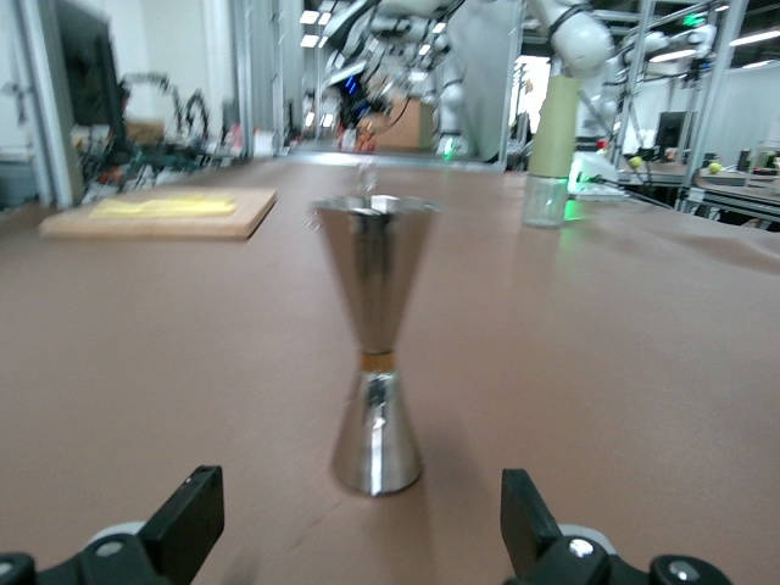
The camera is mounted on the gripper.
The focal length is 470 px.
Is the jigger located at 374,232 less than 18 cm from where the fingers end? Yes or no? yes
